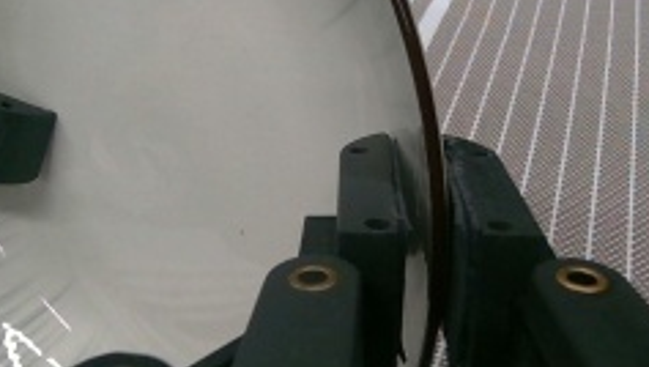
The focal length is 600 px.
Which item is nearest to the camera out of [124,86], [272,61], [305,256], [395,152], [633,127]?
[305,256]

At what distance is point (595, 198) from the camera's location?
0.21 meters

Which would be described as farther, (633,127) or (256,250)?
(633,127)

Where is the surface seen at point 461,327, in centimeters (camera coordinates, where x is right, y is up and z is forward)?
(1.8, -1.9, 7.9)

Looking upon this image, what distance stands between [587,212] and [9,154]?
181 millimetres

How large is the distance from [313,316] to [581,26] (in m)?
0.28

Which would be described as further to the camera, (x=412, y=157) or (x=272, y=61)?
(x=272, y=61)

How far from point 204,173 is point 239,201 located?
0.043ft

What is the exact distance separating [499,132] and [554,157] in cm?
2.5

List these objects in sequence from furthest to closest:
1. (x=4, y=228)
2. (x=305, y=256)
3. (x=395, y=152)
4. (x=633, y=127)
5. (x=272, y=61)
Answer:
(x=633, y=127), (x=4, y=228), (x=272, y=61), (x=395, y=152), (x=305, y=256)

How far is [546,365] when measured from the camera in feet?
0.22

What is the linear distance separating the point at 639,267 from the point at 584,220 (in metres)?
0.03

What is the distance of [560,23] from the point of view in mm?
299

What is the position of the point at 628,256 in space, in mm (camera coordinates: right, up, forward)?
(99, -24, 187)

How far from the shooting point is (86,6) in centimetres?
15.3

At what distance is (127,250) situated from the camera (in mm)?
173

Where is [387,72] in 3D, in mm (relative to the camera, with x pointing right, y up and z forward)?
(11, 19, 102)

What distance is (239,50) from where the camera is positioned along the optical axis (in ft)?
0.43

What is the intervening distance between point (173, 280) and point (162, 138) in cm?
3.9

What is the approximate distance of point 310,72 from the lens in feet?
0.39

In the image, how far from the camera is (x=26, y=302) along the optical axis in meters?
0.18

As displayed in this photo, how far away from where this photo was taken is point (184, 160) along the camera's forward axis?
156 mm

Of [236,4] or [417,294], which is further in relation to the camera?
[236,4]
